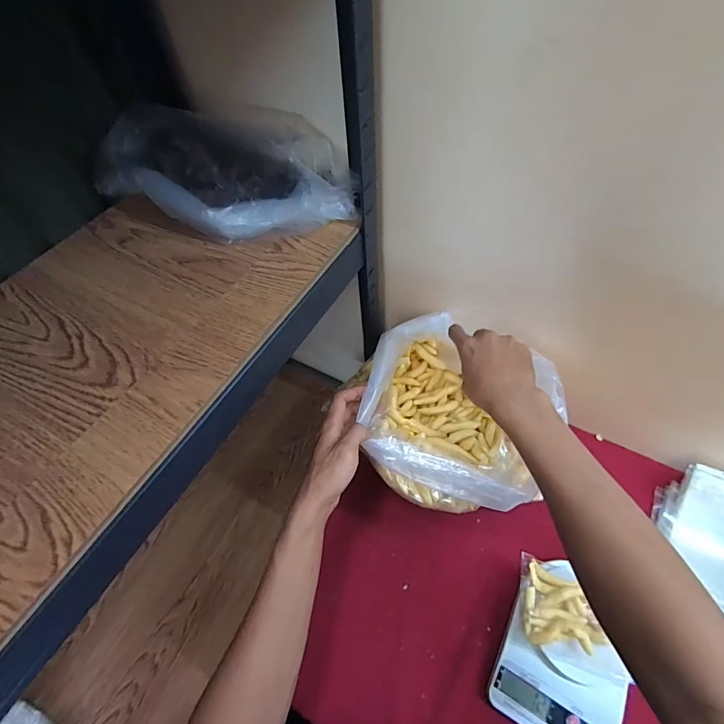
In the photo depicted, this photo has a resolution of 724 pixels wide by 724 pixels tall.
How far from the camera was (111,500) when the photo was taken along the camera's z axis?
276 mm

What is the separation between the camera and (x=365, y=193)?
0.41 metres

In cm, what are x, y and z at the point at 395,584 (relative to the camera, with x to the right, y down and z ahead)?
(4.3, 28.9, 49.9)

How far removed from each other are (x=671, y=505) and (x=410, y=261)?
0.48 metres

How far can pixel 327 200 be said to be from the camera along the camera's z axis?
0.40 m

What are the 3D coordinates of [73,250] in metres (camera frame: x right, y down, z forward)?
(-0.329, -0.127, 0.438)

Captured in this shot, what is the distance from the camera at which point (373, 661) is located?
1.494 feet

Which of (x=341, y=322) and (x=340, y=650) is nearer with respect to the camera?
(x=340, y=650)

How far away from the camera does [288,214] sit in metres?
0.41

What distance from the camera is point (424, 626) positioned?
477mm

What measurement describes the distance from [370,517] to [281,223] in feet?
1.29

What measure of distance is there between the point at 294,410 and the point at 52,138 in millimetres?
590

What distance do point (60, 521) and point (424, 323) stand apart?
43.0cm

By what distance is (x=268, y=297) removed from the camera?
0.38m

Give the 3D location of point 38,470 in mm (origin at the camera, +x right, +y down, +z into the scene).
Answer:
(-248, 83, 293)

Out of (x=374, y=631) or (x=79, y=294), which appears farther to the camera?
(x=374, y=631)

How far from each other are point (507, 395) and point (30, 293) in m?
0.51

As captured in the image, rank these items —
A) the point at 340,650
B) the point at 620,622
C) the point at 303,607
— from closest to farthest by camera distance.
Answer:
the point at 620,622
the point at 303,607
the point at 340,650

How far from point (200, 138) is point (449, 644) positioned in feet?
2.24

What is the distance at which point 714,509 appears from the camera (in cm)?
49.2

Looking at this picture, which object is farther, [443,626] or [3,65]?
[443,626]

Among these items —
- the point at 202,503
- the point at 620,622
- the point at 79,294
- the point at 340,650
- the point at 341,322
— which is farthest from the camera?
the point at 341,322

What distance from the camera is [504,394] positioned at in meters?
0.38
